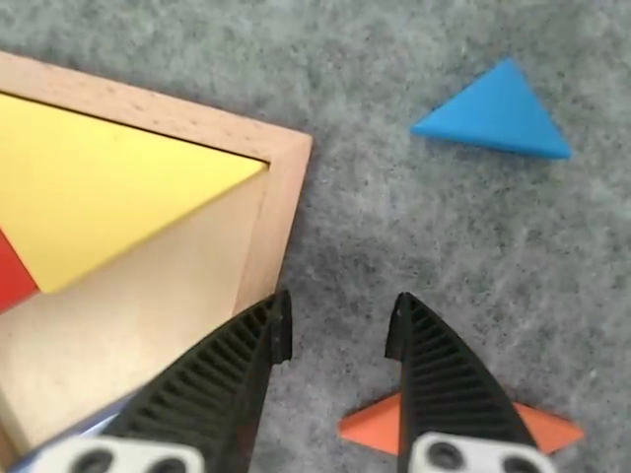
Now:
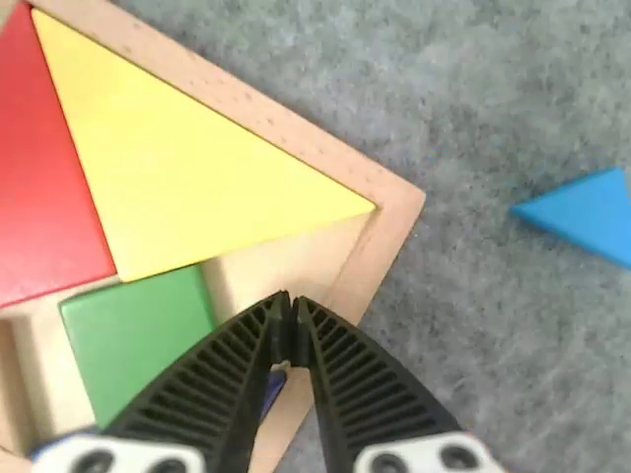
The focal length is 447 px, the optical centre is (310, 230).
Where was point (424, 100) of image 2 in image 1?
[295, 47]
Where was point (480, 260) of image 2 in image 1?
[396, 188]
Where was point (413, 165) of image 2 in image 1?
[302, 112]
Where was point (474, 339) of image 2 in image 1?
[411, 267]
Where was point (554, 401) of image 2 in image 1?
[516, 310]
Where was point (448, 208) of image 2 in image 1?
[349, 146]
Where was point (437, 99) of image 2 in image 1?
[307, 42]
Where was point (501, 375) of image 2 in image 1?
[448, 296]
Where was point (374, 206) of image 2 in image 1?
[261, 163]
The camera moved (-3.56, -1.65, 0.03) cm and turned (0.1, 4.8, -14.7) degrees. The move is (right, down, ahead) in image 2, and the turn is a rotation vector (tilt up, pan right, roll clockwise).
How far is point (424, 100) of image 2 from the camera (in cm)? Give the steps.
Same point in image 1: (295, 47)
Lens distortion: small
Without the rotation = (295, 47) rotated by (-0.1, -4.8, 14.7) degrees = (305, 45)
Disparity in x = 305 - 424 = -119 px
Pixels from centre = 305 - 310 = -5 px
Depth = (focal length * move right - pixels from centre * move ahead) / disparity = (447 * (-3.56) - (-5) * 0.03) / (-119) = (-1591.32 - (-0.15)) / (-119) = -1591.17 / (-119) = 13.4 cm
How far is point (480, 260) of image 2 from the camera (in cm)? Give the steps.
Same point in image 1: (396, 188)
Lens distortion: small
Without the rotation = (396, 188) rotated by (-0.1, -4.8, 14.7) degrees = (366, 207)
Disparity in x = 366 - 480 = -114 px
Pixels from centre = 366 - 310 = 56 px
Depth = (focal length * move right - pixels from centre * move ahead) / disparity = (447 * (-3.56) - 56 * 0.03) / (-114) = (-1591.32 - 1.68) / (-114) = -1593 / (-114) = 14.0 cm
